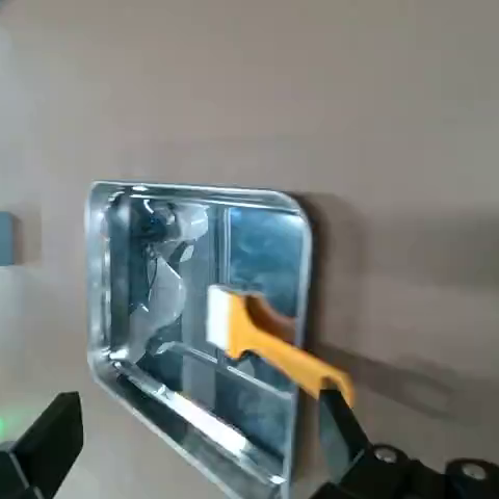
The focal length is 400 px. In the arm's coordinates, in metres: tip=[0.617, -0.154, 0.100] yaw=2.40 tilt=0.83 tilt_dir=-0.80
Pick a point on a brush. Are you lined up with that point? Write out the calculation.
Brush: at (241, 321)
Going straight down, the gripper lands at: (345, 339)
Error right in the picture ≈ -0.072 m
Error up in the picture ≈ 0.000 m
Picture right, in the arm's axes = (cos(yaw), sin(yaw)) = (cos(2.40), sin(2.40)) = (-0.737, 0.675)
Picture up, in the arm's axes = (-sin(yaw), cos(yaw)) = (-0.675, -0.737)
Move = error right · picture right + error up · picture up = -0.072 · (-0.737, 0.675) + 0.000 · (-0.675, -0.737) = (0.053, -0.049) m
Target = tip + move = (0.617, -0.154) + (0.053, -0.049) = (0.670, -0.203) m
Length of the move = √(0.053² + (-0.049)²) = 0.072 m
Lined up (within 0.02 m)? 0.072 ≥ 0.02, so no
